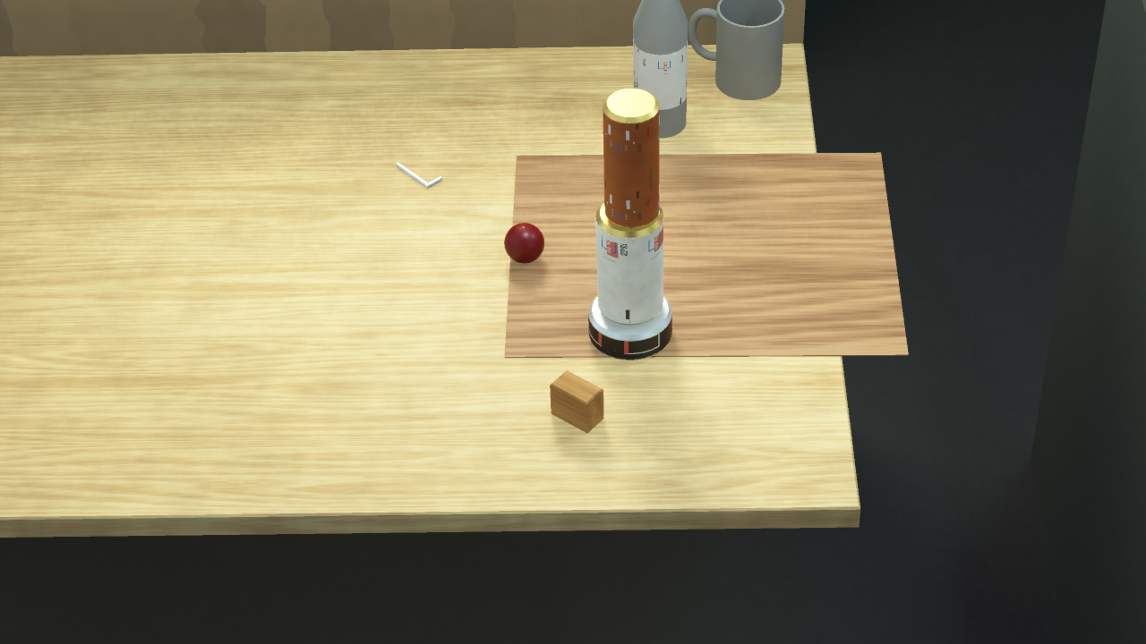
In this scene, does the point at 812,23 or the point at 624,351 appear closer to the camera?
the point at 624,351

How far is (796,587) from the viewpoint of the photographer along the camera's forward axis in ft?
9.697

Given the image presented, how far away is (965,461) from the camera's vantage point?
122.84 inches

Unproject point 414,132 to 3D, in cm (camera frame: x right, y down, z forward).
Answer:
(-18.1, -21.6, 252.9)

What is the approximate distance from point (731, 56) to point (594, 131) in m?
0.178

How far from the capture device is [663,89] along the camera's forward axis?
246.5cm

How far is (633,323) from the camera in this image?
2.218 m

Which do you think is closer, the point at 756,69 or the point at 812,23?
the point at 756,69

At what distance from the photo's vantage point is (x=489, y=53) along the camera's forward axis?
264.0 centimetres

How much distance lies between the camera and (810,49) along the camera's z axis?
3.862m

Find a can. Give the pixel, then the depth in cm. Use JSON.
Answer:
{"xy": [629, 269], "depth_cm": 217.0}

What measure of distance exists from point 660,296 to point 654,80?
1.114 feet

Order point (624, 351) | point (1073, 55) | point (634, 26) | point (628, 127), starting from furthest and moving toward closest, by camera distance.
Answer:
point (1073, 55) > point (634, 26) > point (624, 351) > point (628, 127)

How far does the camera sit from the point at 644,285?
7.179ft

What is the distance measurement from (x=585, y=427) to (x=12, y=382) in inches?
22.98

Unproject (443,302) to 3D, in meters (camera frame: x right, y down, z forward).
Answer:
(-0.135, -0.020, 2.312)

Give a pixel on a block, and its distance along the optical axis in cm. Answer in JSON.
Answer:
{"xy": [577, 402], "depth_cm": 214.4}

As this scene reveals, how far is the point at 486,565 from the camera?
117.99 inches

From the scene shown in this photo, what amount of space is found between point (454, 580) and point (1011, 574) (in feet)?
2.441
